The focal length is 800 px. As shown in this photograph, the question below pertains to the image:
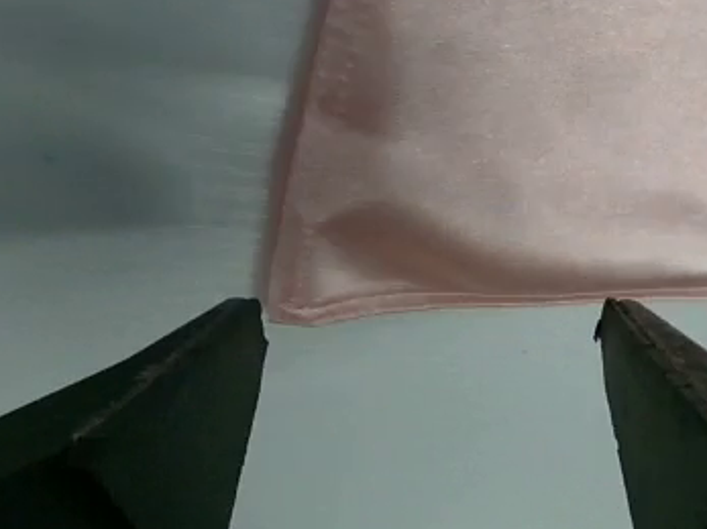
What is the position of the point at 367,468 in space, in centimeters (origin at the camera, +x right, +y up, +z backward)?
(0.5, -6.1, -24.4)

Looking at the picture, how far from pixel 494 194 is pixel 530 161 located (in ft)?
0.04

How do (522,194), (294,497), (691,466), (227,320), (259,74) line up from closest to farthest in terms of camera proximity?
(691,466) → (227,320) → (259,74) → (522,194) → (294,497)

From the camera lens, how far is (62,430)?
90 mm

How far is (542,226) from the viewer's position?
0.20 m

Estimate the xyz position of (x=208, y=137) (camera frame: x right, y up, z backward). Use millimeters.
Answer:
(-27, 24, -156)

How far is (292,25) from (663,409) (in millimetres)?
94

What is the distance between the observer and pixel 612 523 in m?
0.34

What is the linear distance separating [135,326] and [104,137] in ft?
0.15

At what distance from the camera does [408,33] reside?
156 millimetres

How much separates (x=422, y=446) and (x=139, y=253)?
118 millimetres

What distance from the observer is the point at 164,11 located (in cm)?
13.8

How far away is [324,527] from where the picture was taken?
10.04 inches

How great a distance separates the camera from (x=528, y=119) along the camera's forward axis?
18.0 centimetres

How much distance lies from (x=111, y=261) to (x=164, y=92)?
0.04 m

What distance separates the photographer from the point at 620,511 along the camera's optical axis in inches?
13.05

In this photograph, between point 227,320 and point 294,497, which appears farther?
point 294,497

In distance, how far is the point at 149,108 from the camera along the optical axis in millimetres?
149

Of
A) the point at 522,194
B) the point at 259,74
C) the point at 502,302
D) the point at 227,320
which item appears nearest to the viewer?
the point at 227,320

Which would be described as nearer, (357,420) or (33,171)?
(33,171)

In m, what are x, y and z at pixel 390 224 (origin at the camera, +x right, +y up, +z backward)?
(0.009, 0.009, -0.186)

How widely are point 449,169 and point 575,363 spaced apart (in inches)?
3.91

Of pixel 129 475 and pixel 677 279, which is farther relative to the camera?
pixel 677 279
